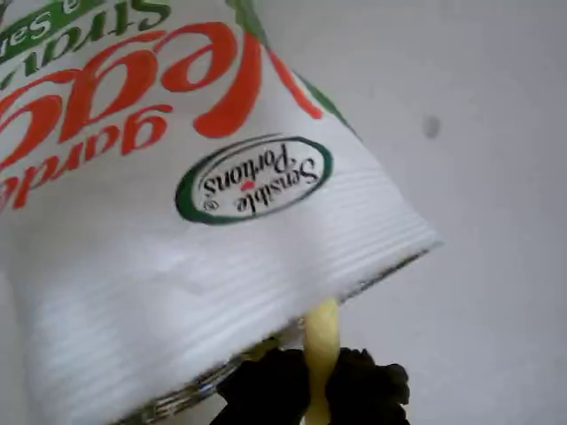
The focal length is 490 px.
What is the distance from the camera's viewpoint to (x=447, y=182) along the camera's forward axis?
156 mm

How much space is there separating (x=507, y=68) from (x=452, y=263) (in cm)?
7.3

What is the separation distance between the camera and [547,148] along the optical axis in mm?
151

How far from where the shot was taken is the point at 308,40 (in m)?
0.171

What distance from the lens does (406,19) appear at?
16.6 centimetres

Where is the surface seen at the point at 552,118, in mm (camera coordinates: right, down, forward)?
(83, -33, 152)

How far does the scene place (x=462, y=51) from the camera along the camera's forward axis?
160 millimetres

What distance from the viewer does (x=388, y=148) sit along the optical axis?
161 millimetres

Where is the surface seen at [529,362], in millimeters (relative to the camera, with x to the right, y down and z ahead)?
(72, 52, 144)

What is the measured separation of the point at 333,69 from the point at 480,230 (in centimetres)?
7.6

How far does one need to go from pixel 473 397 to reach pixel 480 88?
0.107 meters

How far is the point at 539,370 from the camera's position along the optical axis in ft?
0.468

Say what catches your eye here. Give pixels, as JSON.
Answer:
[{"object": "pale yellow veggie straw", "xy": [322, 332]}]

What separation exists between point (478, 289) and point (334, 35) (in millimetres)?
103

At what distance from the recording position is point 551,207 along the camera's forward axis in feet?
0.487
